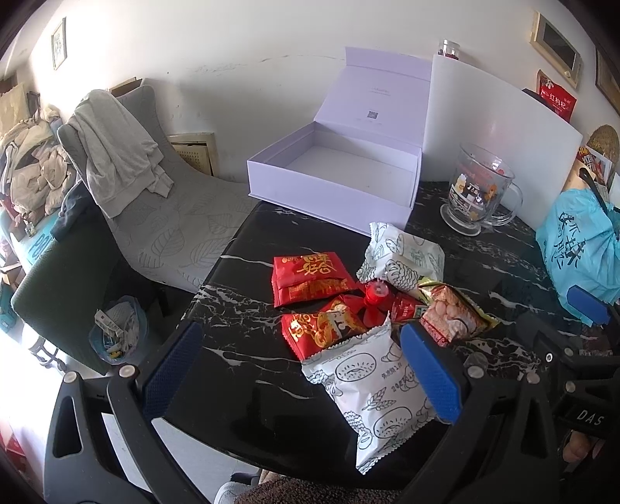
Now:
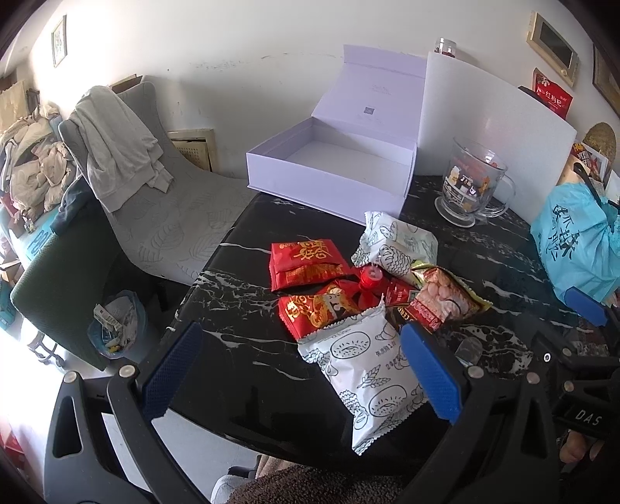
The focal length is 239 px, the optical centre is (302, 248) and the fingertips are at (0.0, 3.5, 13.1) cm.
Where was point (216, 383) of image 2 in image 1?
[218, 401]
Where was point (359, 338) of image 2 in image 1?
[365, 359]
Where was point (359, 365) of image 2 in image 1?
[365, 387]
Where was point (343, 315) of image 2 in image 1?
[348, 334]
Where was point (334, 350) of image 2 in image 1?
[339, 372]
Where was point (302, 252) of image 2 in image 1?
[305, 267]
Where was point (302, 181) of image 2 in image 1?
[304, 191]
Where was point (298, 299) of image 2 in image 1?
[301, 318]
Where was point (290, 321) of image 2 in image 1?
[293, 341]
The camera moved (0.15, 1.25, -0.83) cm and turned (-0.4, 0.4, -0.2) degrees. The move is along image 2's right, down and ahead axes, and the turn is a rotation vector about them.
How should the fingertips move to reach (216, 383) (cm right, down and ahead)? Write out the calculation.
Same point in image 1: (218, 401)
Lens distortion: too large to triangulate
Depth: about 16.8 cm
Right of the camera: about -7.3 cm
Down from the camera: about 11.3 cm
Offset = (right, down, depth) - fingertips = (-7.3, 11.3, 16.8) - (0.0, 3.5, 13.1) = (-7.3, 7.8, 3.7) cm
If I closed now, would that point be between the fingertips? no
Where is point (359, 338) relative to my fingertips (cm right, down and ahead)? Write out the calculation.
Same point in image 1: (365, 359)
Lens distortion: too large to triangulate
Depth: about 15.6 cm
Right of the camera: about 4.0 cm
Down from the camera: about 6.3 cm
Offset = (right, down, depth) - fingertips = (4.0, 6.3, 15.6) - (0.0, 3.5, 13.1) = (4.0, 2.8, 2.5) cm
If I closed now, would that point be between the fingertips? no
